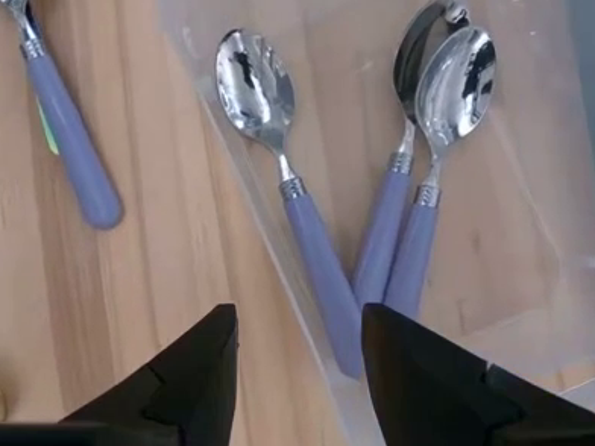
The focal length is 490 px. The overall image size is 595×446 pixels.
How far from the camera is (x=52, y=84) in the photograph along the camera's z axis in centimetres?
22.5

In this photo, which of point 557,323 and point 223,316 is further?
point 557,323

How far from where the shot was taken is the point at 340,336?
22.2 centimetres

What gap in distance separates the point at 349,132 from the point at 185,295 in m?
0.113

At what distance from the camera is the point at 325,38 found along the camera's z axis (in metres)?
0.247

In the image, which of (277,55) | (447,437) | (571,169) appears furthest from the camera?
(571,169)

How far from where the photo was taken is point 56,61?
238 mm

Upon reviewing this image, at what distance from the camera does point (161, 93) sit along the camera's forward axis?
24.1 centimetres

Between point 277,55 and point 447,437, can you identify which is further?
point 277,55

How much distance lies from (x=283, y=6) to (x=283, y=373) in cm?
18.2

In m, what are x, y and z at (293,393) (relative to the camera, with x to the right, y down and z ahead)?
(-0.002, 0.083, 0.235)

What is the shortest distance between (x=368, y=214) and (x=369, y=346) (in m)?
0.145

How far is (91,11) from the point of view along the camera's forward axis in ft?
0.791

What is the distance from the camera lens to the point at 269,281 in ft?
0.781

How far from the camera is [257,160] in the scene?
24.1cm

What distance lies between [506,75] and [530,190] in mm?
58

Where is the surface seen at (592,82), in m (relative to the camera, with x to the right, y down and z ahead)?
(0.143, -0.068, 0.250)

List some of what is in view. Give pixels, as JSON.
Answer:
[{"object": "clear container", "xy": [538, 249]}]
